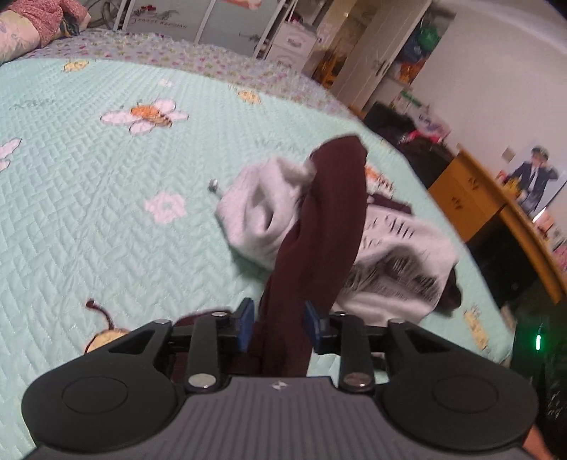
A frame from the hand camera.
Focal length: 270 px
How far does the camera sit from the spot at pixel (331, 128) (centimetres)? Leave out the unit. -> 80.3
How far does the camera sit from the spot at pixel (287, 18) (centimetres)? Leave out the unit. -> 168.0
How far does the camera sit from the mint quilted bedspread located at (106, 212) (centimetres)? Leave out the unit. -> 25.1
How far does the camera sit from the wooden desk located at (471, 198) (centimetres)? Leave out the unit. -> 109.4
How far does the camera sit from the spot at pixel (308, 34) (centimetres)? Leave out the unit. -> 180.3
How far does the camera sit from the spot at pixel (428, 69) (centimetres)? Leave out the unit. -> 180.0
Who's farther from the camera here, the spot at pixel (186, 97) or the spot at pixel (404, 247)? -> spot at pixel (186, 97)
